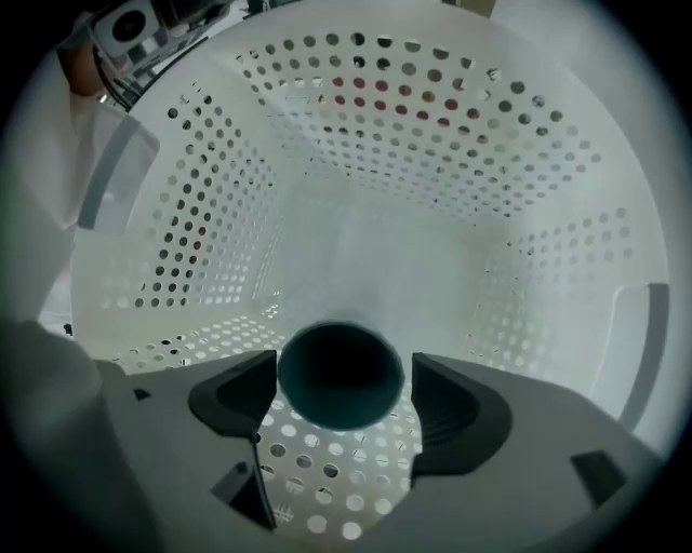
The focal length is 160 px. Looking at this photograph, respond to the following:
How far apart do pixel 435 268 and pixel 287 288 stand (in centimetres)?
22.0

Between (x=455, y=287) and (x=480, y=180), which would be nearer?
(x=480, y=180)

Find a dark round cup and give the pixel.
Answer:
(337, 378)

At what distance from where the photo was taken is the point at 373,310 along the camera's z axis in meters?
0.22

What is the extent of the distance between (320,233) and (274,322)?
15.6 centimetres

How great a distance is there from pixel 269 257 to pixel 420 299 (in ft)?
0.77

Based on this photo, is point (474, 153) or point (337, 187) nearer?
point (474, 153)

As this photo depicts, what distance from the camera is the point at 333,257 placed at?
231 mm

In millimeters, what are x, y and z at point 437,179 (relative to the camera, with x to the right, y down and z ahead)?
(98, -95, 144)

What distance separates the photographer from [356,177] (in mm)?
196

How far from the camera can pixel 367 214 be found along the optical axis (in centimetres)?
22.1

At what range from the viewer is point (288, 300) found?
240mm

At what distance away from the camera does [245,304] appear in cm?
23.8

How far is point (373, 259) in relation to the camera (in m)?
0.22

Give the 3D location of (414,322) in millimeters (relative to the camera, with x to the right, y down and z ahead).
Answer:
(96, 73, 207)

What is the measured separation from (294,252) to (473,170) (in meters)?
0.24

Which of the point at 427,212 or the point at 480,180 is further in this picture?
the point at 427,212

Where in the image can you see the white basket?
(434, 120)

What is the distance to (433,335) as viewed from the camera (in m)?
0.20
